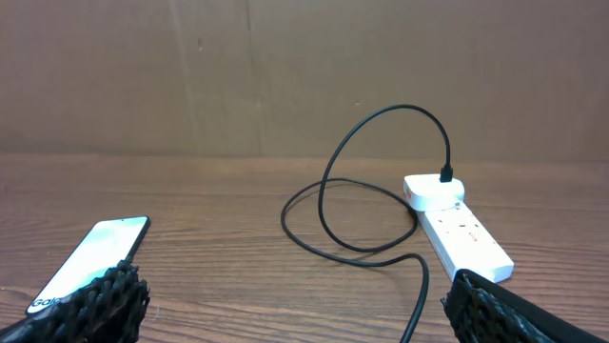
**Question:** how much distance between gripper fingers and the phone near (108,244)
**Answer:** 39.2 centimetres

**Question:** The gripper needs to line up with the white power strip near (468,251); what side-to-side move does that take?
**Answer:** 17.9 centimetres right

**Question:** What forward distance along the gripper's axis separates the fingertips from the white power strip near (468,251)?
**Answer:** 19.5 centimetres

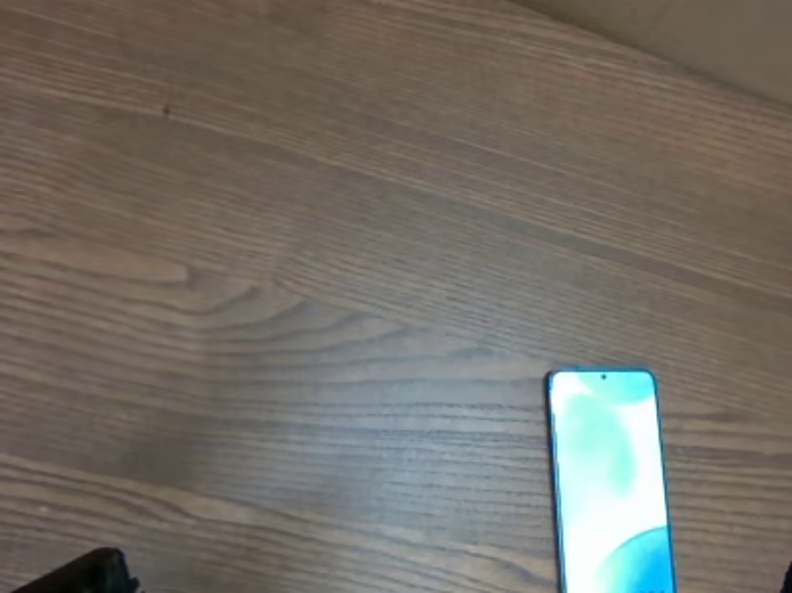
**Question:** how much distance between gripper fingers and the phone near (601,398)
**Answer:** 33.3 centimetres

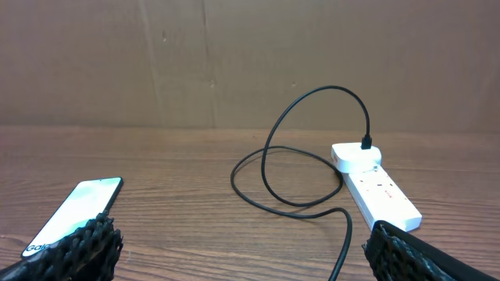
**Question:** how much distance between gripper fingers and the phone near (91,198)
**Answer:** 39.2 centimetres

